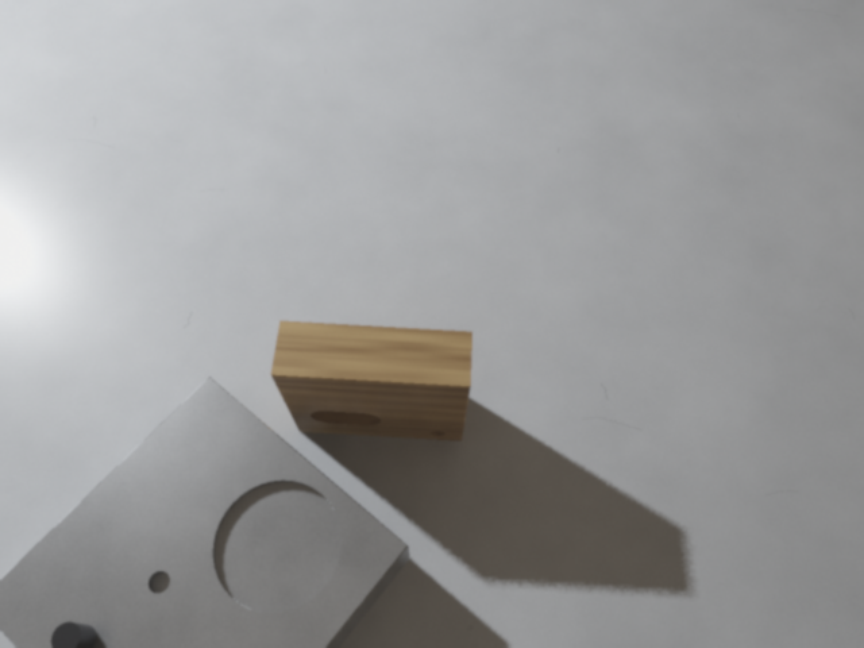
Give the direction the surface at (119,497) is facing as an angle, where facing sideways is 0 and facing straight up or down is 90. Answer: roughly 90 deg
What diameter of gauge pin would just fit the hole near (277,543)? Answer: roughly 46 mm
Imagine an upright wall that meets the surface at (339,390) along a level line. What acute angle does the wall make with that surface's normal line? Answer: roughly 90 deg
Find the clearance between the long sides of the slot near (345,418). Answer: roughly 15 mm
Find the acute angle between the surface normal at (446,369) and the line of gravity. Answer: roughly 0 deg
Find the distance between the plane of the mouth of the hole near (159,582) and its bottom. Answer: roughly 5 mm
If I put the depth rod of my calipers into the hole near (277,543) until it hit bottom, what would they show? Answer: roughly 3 mm
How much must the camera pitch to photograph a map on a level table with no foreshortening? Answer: roughly 27 deg
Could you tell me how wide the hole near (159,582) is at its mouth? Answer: roughly 8 mm
